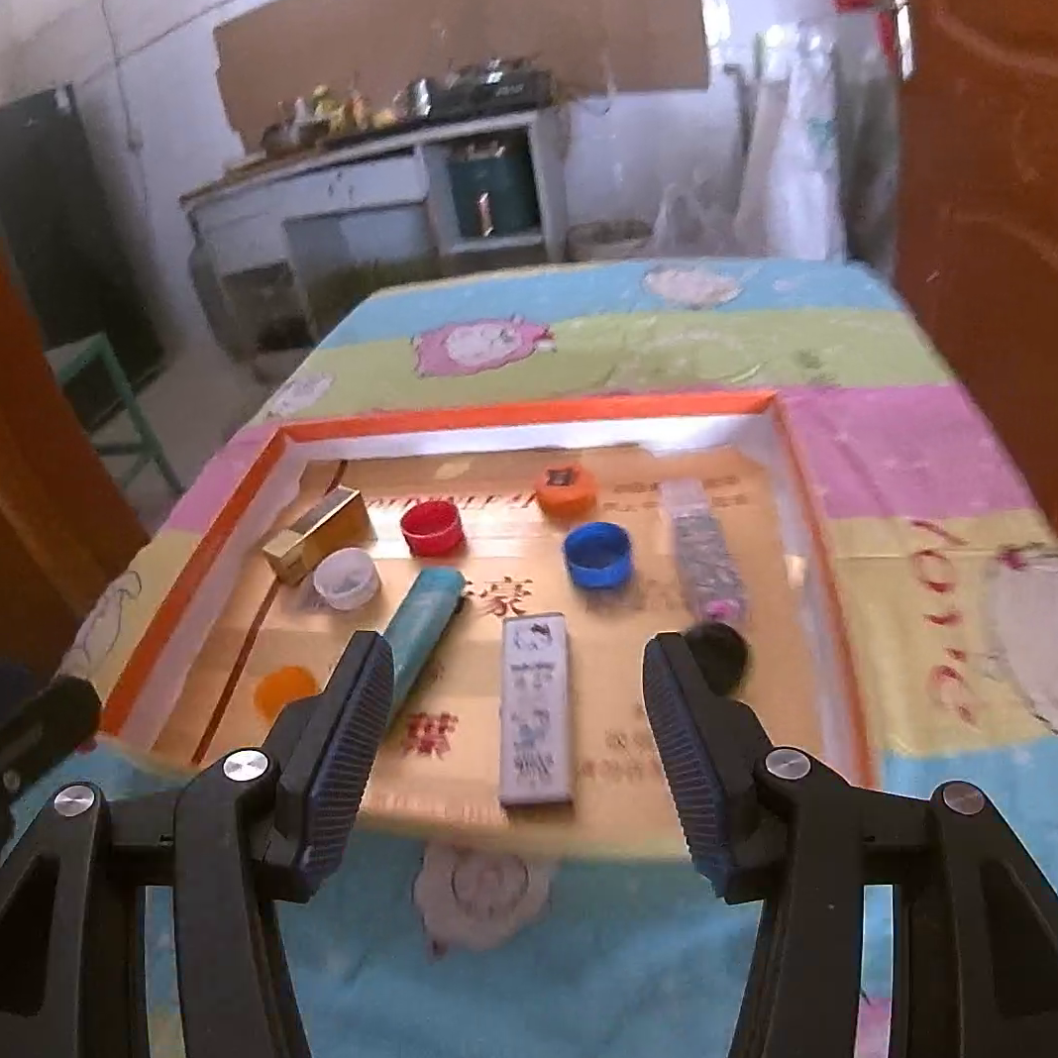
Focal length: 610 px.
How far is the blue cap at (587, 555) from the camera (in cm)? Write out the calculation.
Physical size ≈ 3.0 cm
Edge pixels: (564, 555), (630, 555)
Apparent size = 630 - 564 = 66 px
Depth = focal length × physical size / apparent size = 610 × 3.0 / 66 = 27.7 cm
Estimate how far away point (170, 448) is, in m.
1.860
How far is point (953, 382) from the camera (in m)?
0.351
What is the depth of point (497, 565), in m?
0.284
